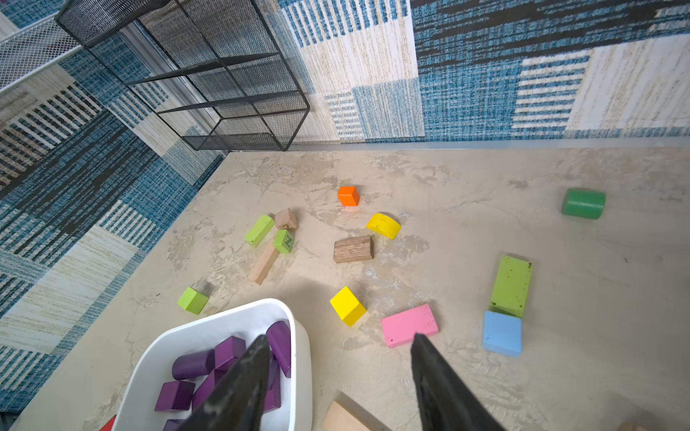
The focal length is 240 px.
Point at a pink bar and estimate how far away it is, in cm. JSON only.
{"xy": [409, 324], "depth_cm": 28.3}
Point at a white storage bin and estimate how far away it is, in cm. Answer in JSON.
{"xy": [302, 358], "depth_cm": 27.9}
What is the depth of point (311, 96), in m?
0.53
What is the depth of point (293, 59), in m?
0.48
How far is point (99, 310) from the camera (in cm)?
60.2
